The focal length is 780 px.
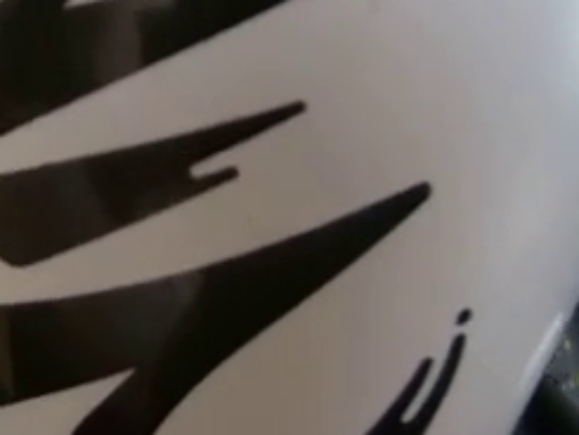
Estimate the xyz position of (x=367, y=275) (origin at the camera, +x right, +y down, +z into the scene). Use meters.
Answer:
(0.005, 0.004, 0.060)

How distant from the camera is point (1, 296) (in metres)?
0.059

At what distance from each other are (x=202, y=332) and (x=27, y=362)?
0.049ft

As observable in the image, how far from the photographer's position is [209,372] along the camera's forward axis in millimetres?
61

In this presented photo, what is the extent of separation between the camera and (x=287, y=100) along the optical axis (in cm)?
5.5

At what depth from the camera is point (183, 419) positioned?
62mm

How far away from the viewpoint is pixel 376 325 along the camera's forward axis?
0.204ft

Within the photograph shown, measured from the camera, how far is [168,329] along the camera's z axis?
2.33 inches

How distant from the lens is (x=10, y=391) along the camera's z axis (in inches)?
2.44

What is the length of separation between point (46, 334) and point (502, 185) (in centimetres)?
3.6

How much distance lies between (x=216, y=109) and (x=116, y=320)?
0.018 m

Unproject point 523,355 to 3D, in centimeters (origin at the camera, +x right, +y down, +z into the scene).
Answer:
(1.9, 1.2, 7.2)

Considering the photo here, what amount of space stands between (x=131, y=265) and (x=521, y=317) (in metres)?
0.033

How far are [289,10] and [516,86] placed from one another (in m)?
0.017

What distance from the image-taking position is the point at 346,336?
6.2cm

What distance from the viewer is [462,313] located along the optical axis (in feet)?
0.213

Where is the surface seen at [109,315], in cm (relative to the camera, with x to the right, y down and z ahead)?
(-1.4, 0.7, 5.8)
